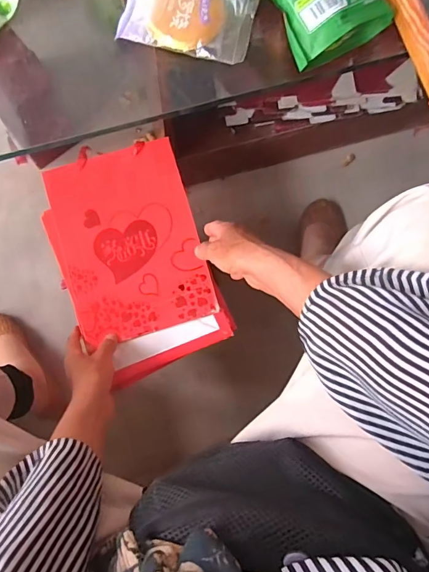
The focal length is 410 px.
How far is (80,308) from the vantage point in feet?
1.815

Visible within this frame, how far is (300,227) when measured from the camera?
850 millimetres

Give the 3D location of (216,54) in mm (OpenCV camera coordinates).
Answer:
(2, -223, 394)

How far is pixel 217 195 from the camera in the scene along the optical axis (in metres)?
0.859

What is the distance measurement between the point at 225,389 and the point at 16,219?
56.0 centimetres

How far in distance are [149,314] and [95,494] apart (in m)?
0.242

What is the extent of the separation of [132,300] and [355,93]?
584 millimetres

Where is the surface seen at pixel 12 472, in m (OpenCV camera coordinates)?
(-0.184, 0.169, 0.362)

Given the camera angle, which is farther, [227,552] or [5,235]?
[5,235]

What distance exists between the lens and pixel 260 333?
83.3 cm

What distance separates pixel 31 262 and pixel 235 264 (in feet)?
1.856

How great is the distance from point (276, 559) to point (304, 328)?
7.04 inches

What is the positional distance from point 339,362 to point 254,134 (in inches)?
21.92

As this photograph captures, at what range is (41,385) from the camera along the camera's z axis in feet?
2.328

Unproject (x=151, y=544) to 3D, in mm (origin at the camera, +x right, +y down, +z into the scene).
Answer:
(-45, 183, 293)

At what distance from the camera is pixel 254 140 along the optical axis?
0.795 m

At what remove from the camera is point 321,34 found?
370 mm

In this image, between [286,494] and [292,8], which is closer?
[286,494]

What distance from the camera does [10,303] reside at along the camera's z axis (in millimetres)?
813

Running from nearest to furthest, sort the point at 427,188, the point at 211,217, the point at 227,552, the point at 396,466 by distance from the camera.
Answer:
1. the point at 227,552
2. the point at 396,466
3. the point at 427,188
4. the point at 211,217

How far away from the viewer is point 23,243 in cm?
83.4

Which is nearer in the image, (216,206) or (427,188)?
(427,188)

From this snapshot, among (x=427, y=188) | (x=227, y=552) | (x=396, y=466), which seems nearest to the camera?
(x=227, y=552)
